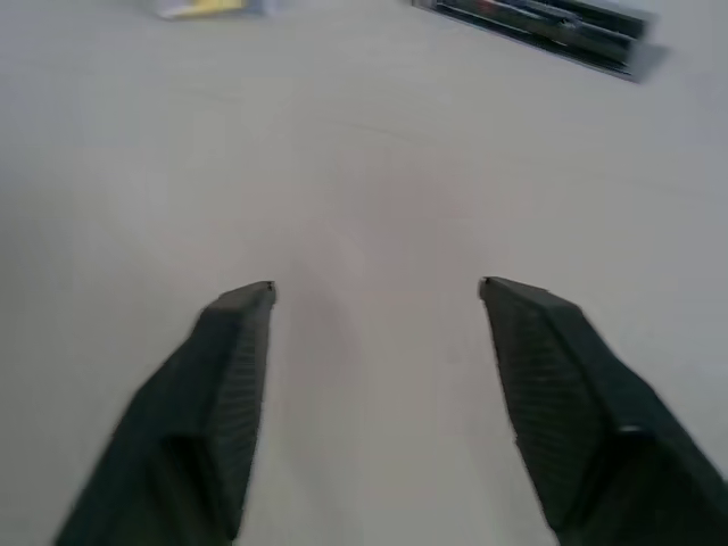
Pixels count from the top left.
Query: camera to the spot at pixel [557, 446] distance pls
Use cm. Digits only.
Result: 6.7
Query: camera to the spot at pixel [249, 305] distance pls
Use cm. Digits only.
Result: 8.0
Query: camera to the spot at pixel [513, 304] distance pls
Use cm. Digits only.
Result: 8.5
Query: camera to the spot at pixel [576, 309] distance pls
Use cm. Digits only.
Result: 7.5
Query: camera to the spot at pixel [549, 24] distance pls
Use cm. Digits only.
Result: 38.3
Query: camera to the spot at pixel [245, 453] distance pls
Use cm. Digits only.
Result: 7.1
